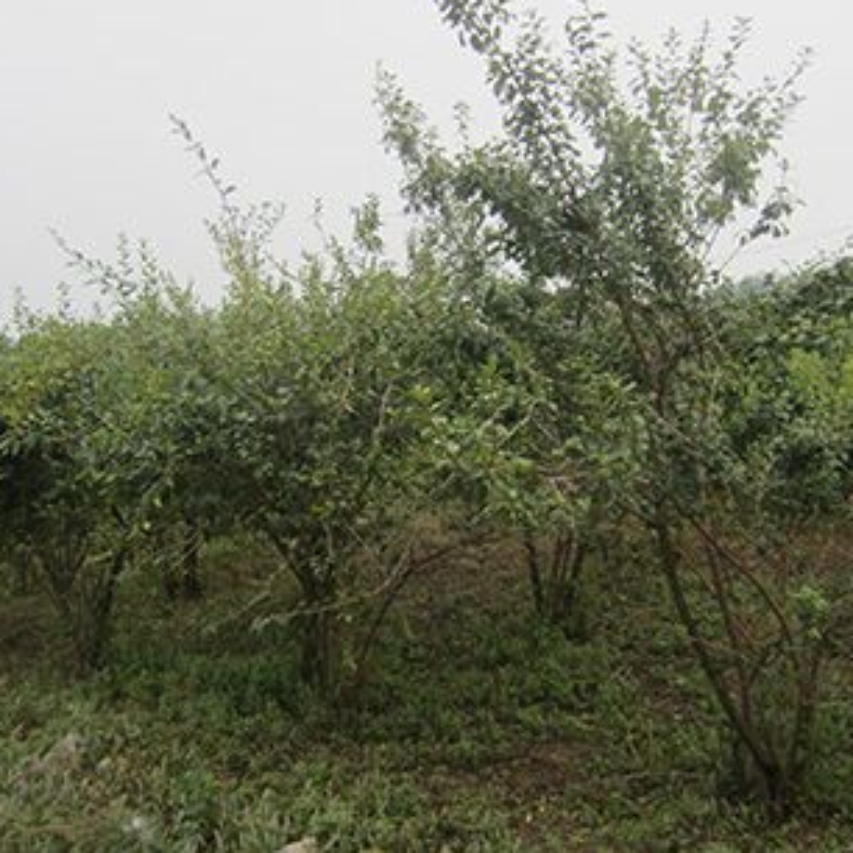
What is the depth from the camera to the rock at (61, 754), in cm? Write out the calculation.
Edge pixels: (40, 771), (78, 733)
True span across the line of sight: about 23.4 cm
Apparent span = sqrt((78 - 40)^2 + (771 - 733)^2) = 54 px
Focal length: about 780 px
Distance = focal length * true span / apparent span = 780 * 23.4 / 54 = 338.0 cm
